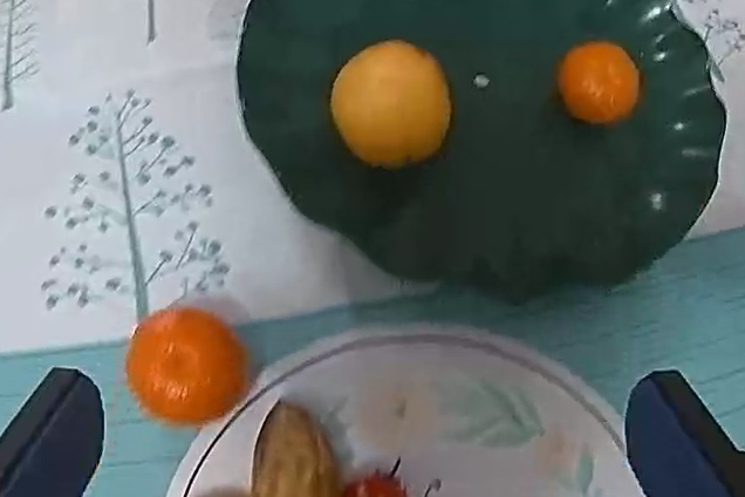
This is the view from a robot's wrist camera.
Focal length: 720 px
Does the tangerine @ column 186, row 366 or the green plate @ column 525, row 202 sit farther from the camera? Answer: The green plate.
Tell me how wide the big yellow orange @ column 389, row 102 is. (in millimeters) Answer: Approximately 50 mm.
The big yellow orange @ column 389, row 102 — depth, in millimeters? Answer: Approximately 297 mm.
